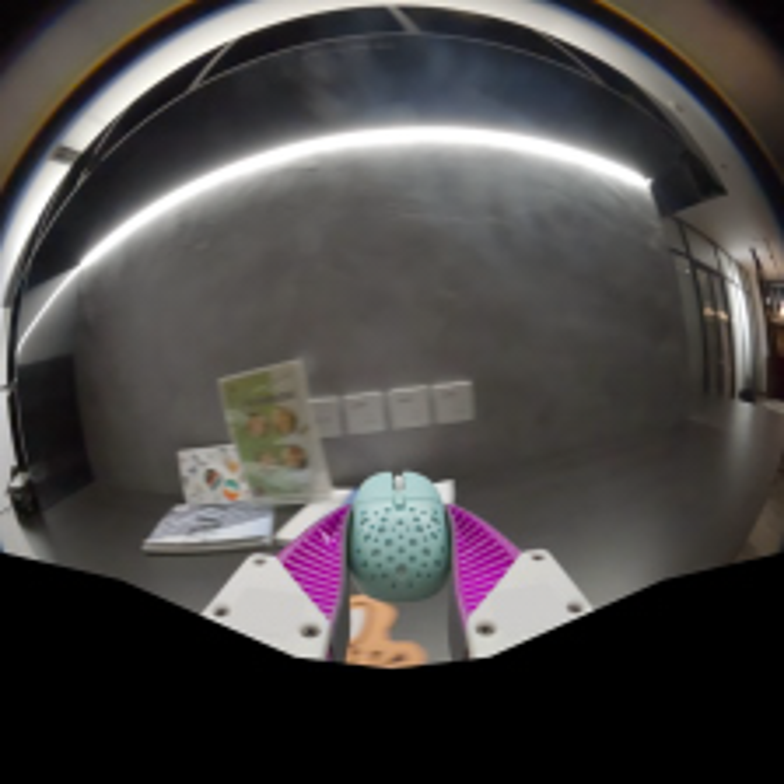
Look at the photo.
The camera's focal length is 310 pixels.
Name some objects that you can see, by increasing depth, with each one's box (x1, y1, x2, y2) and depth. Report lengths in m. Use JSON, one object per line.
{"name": "white book", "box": [144, 500, 273, 553], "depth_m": 0.507}
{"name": "white book", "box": [276, 480, 455, 546], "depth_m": 0.573}
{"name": "green paper brochure", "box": [217, 360, 332, 504], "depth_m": 0.625}
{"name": "white patterned card", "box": [178, 444, 252, 504], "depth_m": 0.671}
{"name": "white wall socket", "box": [430, 382, 476, 424], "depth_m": 0.694}
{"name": "white wall socket", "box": [388, 385, 430, 430], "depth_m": 0.696}
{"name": "white wall socket", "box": [343, 392, 385, 434], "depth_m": 0.697}
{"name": "white wall socket", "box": [312, 396, 343, 438], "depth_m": 0.697}

